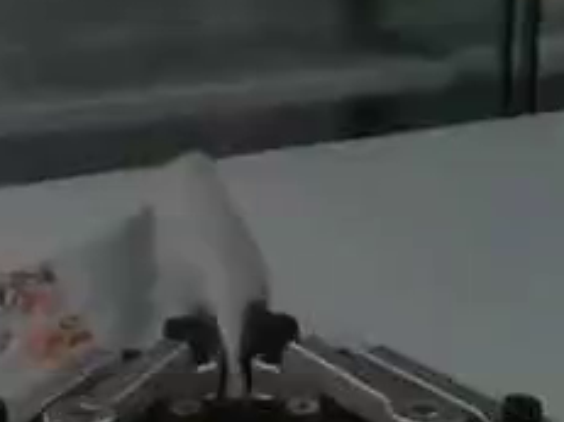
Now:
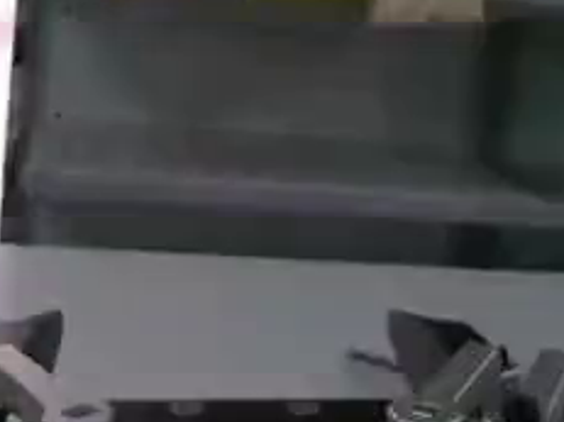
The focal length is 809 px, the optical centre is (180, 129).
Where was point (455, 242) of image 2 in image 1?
[343, 119]
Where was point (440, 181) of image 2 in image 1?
[314, 61]
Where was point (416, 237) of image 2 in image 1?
[304, 125]
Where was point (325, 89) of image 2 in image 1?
out of view
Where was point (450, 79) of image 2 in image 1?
out of view
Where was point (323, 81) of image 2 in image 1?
out of view
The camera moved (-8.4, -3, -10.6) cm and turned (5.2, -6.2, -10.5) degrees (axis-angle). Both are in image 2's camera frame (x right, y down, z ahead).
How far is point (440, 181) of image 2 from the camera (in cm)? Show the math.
Same point in image 1: (314, 61)
Lens distortion: small
Without the rotation = (314, 61) rotated by (-5.2, 6.2, 10.5) degrees = (409, 168)
Shift in x = 409 - 440 = -31 px
Pixels from centre = 409 - 180 = 229 px
Depth = (focal length × move right - pixels from centre × move ahead) / shift = (809 × (-8.4) - 229 × (-10.6)) / (-31) = (-6795.6 - (-2427.4)) / (-31) = -4368.2 / (-31) = 140.9 cm
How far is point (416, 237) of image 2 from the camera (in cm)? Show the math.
Same point in image 1: (304, 125)
Lens distortion: small
Without the rotation = (304, 125) rotated by (-5.2, 6.2, 10.5) degrees = (388, 231)
Shift in x = 388 - 416 = -28 px
Pixels from centre = 388 - 180 = 208 px
Depth = (focal length × move right - pixels from centre × move ahead) / shift = (809 × (-8.4) - 208 × (-10.6)) / (-28) = (-6795.6 - (-2204.8)) / (-28) = -4590.8 / (-28) = 164.0 cm
